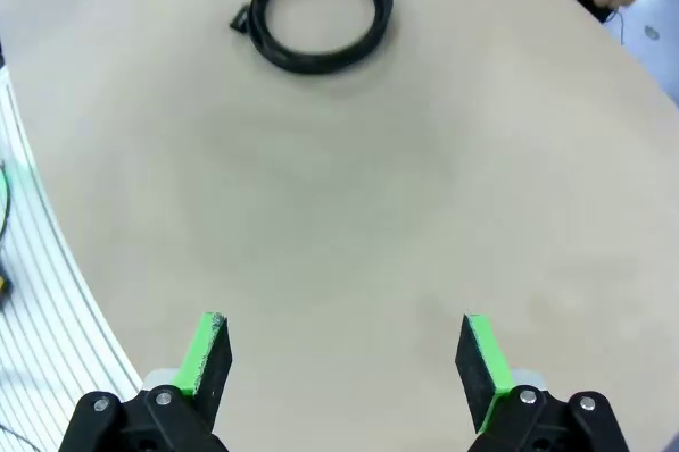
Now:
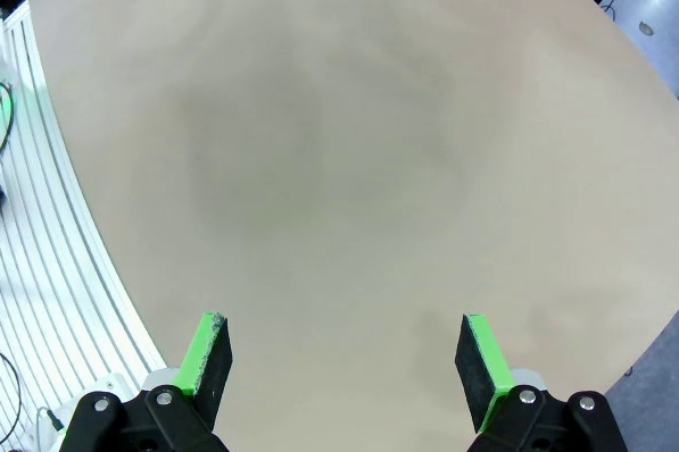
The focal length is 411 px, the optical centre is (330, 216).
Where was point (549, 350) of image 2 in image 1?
hidden
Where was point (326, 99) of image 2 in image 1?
[359, 214]
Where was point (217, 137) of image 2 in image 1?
[242, 262]
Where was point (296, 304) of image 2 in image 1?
[343, 436]
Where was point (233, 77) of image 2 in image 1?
[251, 188]
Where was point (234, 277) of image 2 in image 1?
[277, 412]
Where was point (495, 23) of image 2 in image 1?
[535, 102]
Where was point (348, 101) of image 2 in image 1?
[384, 215]
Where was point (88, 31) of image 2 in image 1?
[78, 121]
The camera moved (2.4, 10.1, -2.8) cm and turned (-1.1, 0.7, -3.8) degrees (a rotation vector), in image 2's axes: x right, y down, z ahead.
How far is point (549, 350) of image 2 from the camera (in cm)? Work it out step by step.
Match in image 1: hidden, so can't triangulate
Depth ~ 30.8 cm
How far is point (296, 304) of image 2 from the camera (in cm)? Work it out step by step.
Match in image 1: (343, 436)
Lens distortion: too large to triangulate
Depth ~ 33.4 cm
